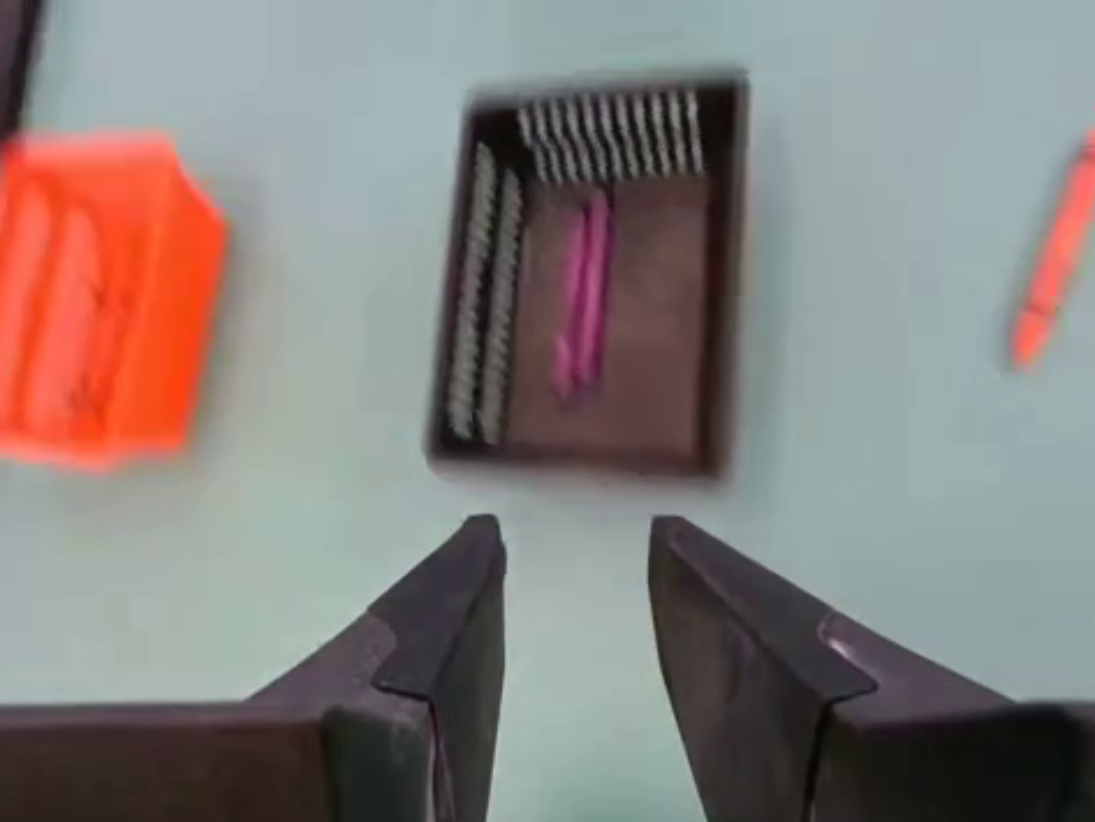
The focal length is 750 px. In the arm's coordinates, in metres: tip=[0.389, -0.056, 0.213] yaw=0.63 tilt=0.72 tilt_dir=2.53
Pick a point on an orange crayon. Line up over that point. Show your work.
Orange crayon: at (1089, 172)
Where the gripper would land: (680, 633)
Offset right in the image ≈ 0.172 m
Offset up in the image ≈ 0.169 m
Image right, in the arm's axes = (cos(yaw), sin(yaw)) = (cos(0.63), sin(0.63)) = (0.808, 0.589)
Image up, in the arm's axes = (-sin(yaw), cos(yaw)) = (-0.589, 0.808)
Move = offset right × image right + offset up × image up = 0.172 × (0.808, 0.589) + 0.169 × (-0.589, 0.808) = (0.039, 0.238) m
Target = tip + move = (0.389, -0.056) + (0.039, 0.238) = (0.428, 0.182) m
Distance to move = √(0.039² + 0.238²) = 0.241 m
Already lined up (within 0.02 m)? 0.241 ≥ 0.02, so no
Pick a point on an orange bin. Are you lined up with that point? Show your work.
Orange bin: at (100, 235)
Where the gripper would land: (680, 633)
Offset right in the image ≈ -0.290 m
Offset up in the image ≈ 0.209 m
Image right, in the arm's axes = (cos(yaw), sin(yaw)) = (cos(0.63), sin(0.63)) = (0.808, 0.589)
Image up, in the arm's axes = (-sin(yaw), cos(yaw)) = (-0.589, 0.808)
Move = offset right × image right + offset up × image up = -0.290 × (0.808, 0.589) + 0.209 × (-0.589, 0.808) = (-0.357, -0.002) m
Target = tip + move = (0.389, -0.056) + (-0.357, -0.002) = (0.032, -0.058) m
Distance to move = √((-0.357)² + (-0.002)²) = 0.357 m
Lined up (within 0.02 m)? 0.357 ≥ 0.02, so no
